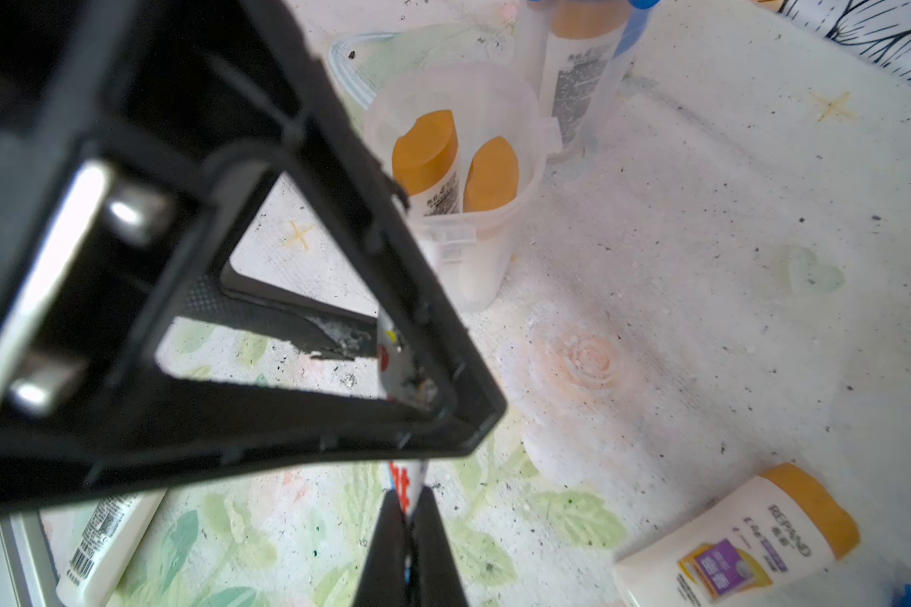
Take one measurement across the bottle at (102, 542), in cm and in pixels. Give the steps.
Physical size: about 3.5 cm
Edges: (82, 531), (131, 557)
Apparent size = sqrt((131 - 82)^2 + (557 - 531)^2) = 55 px
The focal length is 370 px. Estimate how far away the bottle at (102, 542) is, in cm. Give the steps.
Depth = focal length * physical size / apparent size = 370 * 3.5 / 55 = 23.5 cm
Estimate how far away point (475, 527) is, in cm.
23.2
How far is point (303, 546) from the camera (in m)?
0.243
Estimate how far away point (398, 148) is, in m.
0.179
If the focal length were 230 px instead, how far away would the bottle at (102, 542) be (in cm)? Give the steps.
Depth = focal length * physical size / apparent size = 230 * 3.5 / 55 = 14.6 cm
